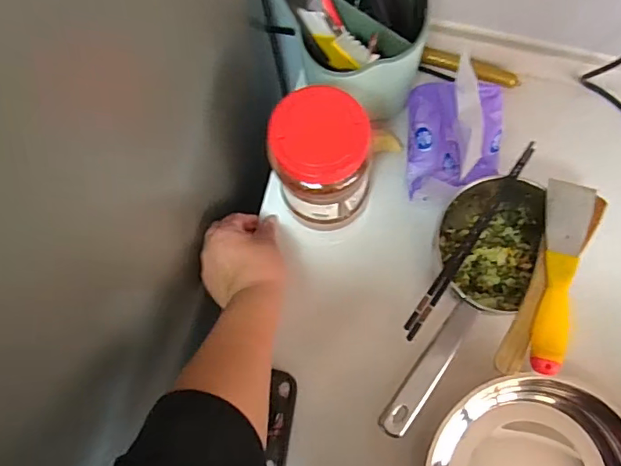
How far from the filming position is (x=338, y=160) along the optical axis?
46.6 cm

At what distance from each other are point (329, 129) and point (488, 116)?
0.219m

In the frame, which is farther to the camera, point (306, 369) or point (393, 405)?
point (306, 369)

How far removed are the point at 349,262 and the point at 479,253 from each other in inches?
5.86

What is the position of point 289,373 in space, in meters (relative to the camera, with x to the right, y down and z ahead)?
(-0.022, 0.155, 0.553)

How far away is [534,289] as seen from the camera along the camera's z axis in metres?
0.479

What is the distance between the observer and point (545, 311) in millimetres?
466

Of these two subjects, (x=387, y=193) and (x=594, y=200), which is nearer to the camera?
(x=594, y=200)

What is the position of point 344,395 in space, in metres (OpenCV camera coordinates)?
(0.038, 0.180, 0.549)

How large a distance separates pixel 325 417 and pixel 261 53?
460 mm

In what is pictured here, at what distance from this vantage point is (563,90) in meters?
0.622

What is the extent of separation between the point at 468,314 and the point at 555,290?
86 millimetres

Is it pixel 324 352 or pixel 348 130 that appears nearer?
pixel 348 130

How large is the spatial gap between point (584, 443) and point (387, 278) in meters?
0.279

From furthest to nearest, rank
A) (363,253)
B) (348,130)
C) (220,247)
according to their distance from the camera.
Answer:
(363,253) > (220,247) > (348,130)

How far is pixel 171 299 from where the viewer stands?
562 mm

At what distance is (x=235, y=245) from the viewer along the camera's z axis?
1.718 ft

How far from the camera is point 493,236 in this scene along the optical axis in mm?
565

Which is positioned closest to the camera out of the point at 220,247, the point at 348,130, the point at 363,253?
the point at 348,130

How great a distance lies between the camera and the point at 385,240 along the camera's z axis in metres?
0.588

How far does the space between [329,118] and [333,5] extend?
13.8cm

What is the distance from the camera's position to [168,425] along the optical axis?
0.348m

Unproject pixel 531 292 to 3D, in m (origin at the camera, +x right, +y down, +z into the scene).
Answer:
(0.218, 0.059, 0.479)
